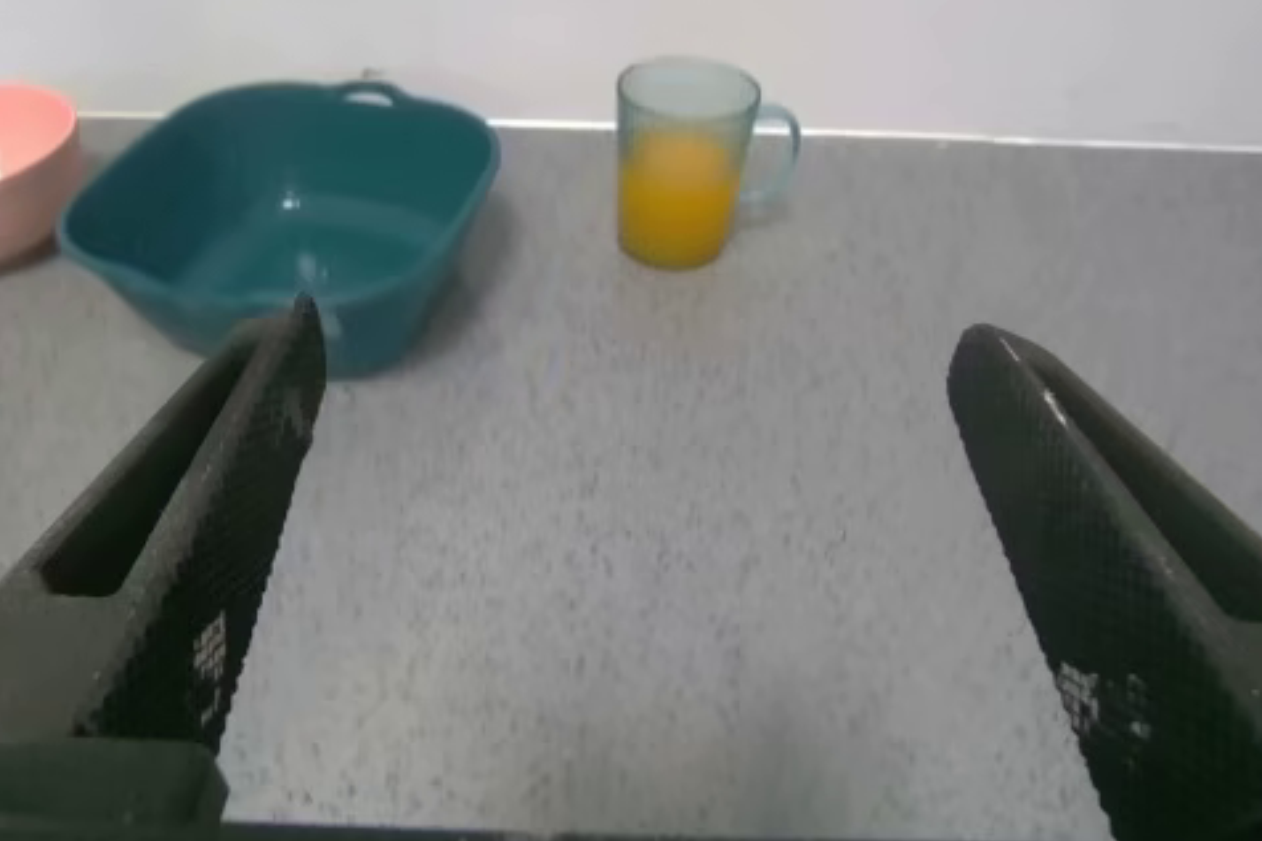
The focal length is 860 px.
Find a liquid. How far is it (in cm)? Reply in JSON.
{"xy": [680, 176], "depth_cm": 50.3}
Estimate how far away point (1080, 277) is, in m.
0.558
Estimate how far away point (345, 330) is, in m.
0.425
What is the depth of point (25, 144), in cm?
57.2
